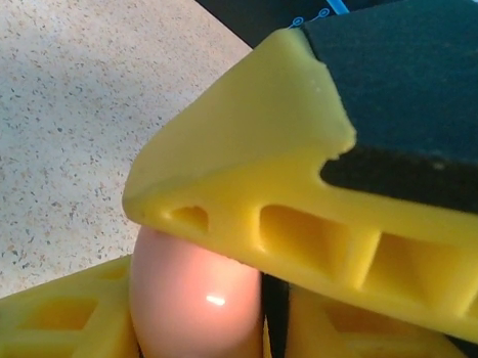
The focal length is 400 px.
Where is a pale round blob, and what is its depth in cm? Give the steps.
Location: (193, 297)
Edge pixels: (130, 300), (260, 300)
Size in the image = 260 - 130 = 130 px
Actual size ≈ 2.0 cm
Distance from the camera = focal length * actual size / size in the image = 400 * 2.0 / 130 = 6.2 cm
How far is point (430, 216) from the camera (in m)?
0.04
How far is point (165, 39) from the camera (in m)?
0.43
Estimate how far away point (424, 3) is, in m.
0.07
